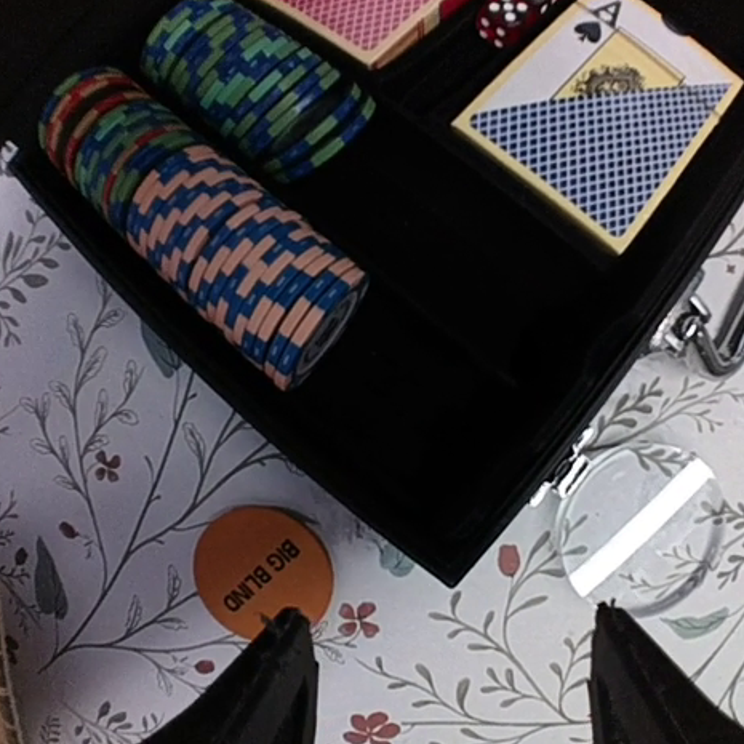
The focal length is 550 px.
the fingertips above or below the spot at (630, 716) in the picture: Above
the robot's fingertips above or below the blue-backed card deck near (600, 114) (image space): Below
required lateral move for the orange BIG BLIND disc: Left
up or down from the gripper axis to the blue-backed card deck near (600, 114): Up
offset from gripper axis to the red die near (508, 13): 1.9 centimeters to the right / 12.5 centimeters up
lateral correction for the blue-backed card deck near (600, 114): Right
